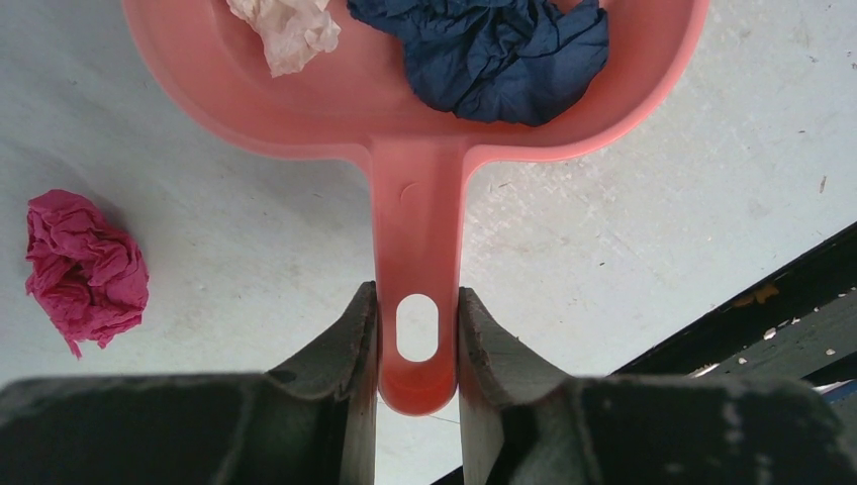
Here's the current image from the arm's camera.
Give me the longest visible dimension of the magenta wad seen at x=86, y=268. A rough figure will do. 6 cm
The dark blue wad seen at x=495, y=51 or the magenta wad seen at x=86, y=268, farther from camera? the magenta wad
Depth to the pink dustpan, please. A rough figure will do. 14 cm
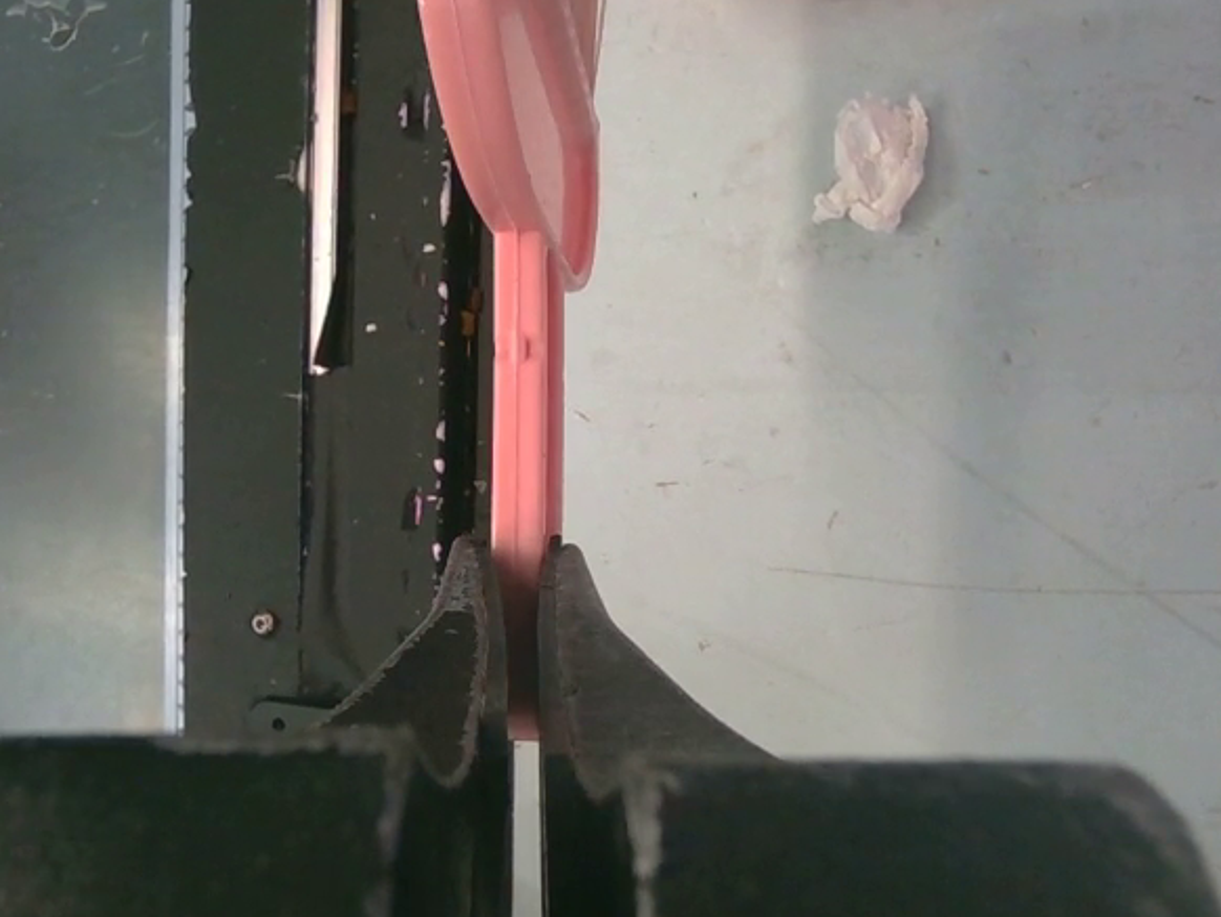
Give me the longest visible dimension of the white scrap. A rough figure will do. 4 cm
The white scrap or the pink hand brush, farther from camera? the white scrap
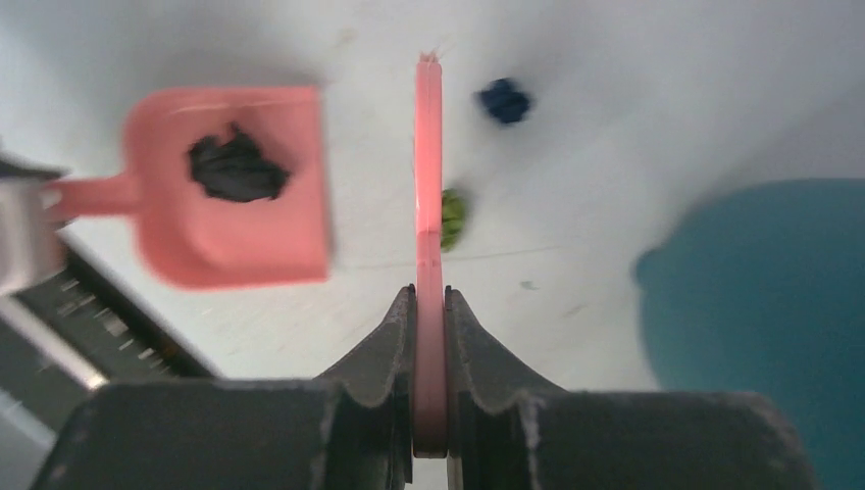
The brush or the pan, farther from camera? the pan
